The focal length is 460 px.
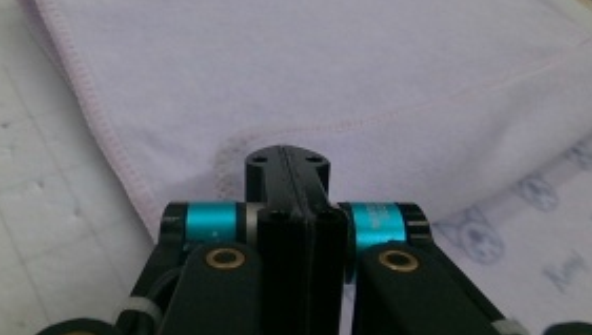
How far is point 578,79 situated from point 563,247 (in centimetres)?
12.3

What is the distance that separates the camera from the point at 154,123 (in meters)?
0.155

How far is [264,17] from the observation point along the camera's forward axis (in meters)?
0.219

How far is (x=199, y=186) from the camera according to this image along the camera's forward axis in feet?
0.461

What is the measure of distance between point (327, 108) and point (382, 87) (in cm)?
3.9

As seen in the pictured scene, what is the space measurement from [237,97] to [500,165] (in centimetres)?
11.8

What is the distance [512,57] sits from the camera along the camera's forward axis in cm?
29.1

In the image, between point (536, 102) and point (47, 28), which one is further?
point (536, 102)

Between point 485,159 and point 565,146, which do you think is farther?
point 565,146

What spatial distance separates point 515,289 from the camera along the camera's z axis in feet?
0.590

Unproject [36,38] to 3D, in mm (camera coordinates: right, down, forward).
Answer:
(-98, -49, 162)

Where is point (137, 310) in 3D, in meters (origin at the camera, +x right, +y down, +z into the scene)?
(-0.023, 0.021, 0.065)

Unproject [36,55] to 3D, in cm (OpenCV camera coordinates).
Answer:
(-9.5, -4.1, 15.7)

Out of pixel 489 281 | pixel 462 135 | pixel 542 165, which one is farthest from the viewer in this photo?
pixel 542 165

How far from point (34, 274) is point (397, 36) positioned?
212 mm

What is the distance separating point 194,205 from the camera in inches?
3.38

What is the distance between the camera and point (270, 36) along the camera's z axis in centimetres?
21.3

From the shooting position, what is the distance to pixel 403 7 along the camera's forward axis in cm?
27.9

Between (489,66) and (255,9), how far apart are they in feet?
0.461

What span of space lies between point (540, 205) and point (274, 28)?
14.5cm

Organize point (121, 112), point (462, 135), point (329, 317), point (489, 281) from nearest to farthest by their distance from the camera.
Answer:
point (329, 317), point (121, 112), point (489, 281), point (462, 135)

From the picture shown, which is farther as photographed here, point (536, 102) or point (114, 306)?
point (536, 102)

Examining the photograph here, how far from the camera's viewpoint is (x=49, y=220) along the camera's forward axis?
0.123 m
